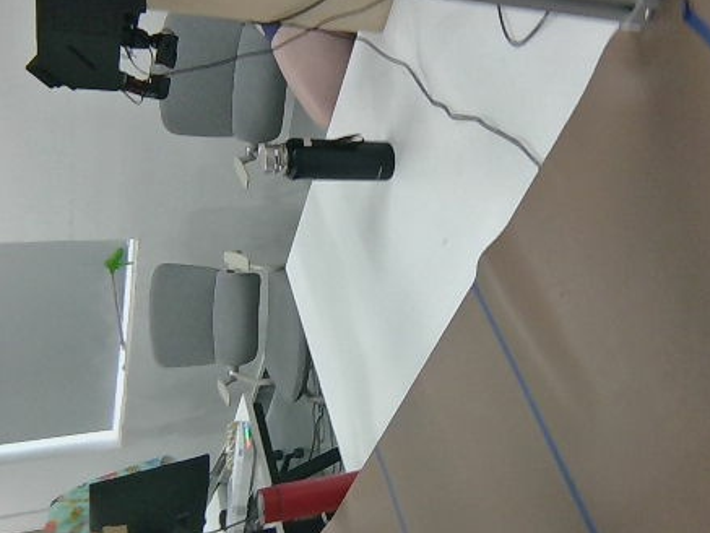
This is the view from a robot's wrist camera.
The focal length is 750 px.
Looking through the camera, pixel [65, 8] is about 114.7 centimeters away.
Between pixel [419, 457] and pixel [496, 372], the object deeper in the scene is pixel [419, 457].
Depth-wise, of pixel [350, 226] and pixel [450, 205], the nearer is pixel [450, 205].
